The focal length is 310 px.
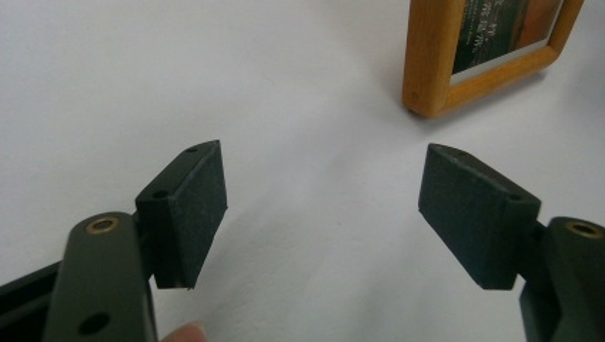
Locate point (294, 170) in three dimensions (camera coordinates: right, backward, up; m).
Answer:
(-0.003, -0.145, 0.000)

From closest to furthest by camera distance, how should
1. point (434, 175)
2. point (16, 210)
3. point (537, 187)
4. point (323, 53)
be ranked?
1. point (434, 175)
2. point (16, 210)
3. point (537, 187)
4. point (323, 53)

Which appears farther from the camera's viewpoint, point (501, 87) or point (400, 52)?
point (400, 52)

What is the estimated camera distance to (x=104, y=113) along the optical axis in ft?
0.476

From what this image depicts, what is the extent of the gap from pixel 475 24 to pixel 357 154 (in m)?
0.086

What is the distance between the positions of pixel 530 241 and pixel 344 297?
6.9cm

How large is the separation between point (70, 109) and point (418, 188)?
6.67 inches

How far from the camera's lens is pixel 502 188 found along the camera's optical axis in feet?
0.235

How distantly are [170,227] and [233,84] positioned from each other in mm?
115

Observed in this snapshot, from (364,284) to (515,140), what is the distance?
0.126 m

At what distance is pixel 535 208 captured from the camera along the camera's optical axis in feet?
0.226

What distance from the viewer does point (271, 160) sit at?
0.146m

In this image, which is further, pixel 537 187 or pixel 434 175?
pixel 537 187

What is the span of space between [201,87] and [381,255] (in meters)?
0.122

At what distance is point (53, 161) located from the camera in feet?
0.423

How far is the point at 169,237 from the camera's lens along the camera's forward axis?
0.227 feet

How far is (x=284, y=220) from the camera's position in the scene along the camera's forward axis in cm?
13.1

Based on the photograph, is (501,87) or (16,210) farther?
(501,87)

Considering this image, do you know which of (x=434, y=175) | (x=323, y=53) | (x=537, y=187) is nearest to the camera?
(x=434, y=175)

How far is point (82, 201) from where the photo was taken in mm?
122

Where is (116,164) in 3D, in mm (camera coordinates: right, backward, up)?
(-80, -133, 3)

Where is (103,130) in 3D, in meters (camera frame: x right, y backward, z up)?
(-0.090, -0.140, 0.018)

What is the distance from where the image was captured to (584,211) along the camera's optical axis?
15.5 cm
